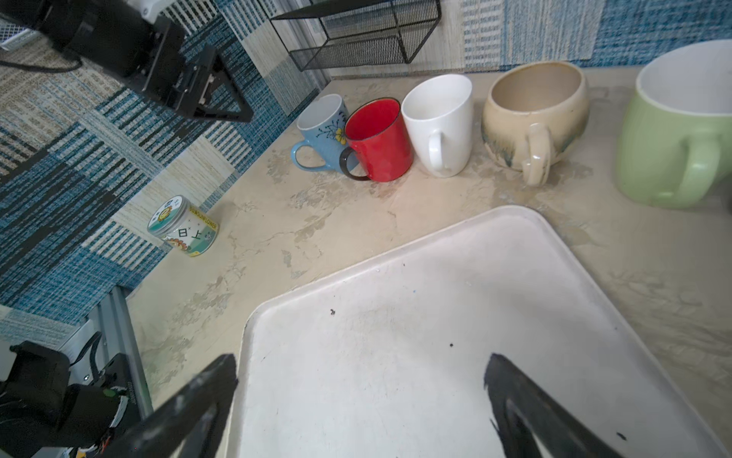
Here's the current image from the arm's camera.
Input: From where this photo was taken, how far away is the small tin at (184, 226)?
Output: I'd estimate 47.3 cm.
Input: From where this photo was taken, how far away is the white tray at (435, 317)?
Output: I'd estimate 26.4 cm.
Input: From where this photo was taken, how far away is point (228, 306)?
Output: I'd estimate 40.0 cm.
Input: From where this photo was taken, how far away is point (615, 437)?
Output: I'd estimate 17.4 cm.
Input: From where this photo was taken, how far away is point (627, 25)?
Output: I'd estimate 34.6 cm.
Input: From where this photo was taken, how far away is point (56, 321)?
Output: I'd estimate 52.9 cm.
